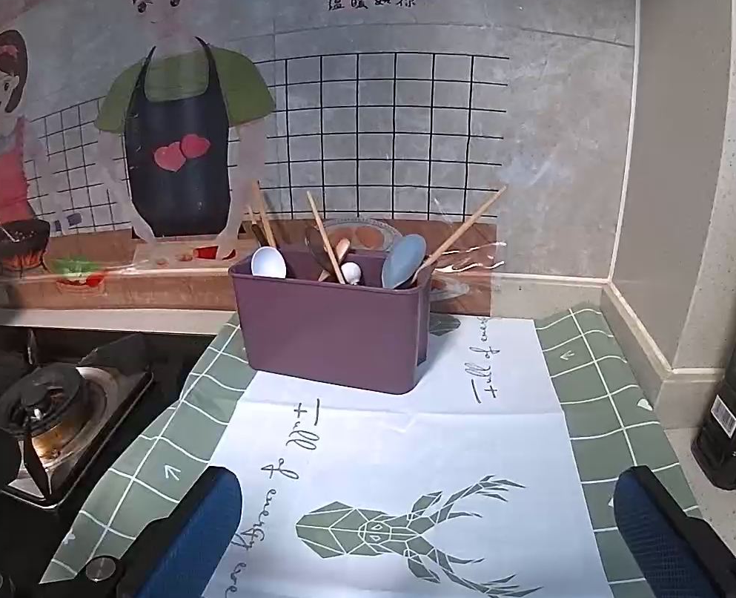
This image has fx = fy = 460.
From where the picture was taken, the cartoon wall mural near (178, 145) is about 52.1 cm away.
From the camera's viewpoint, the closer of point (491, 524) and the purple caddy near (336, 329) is point (491, 524).
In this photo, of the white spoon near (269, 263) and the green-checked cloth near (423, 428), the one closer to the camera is the green-checked cloth.
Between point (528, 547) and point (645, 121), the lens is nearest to point (528, 547).
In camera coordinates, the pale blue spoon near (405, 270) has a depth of 42.8 cm.
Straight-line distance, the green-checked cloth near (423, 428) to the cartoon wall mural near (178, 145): 44.4 cm.
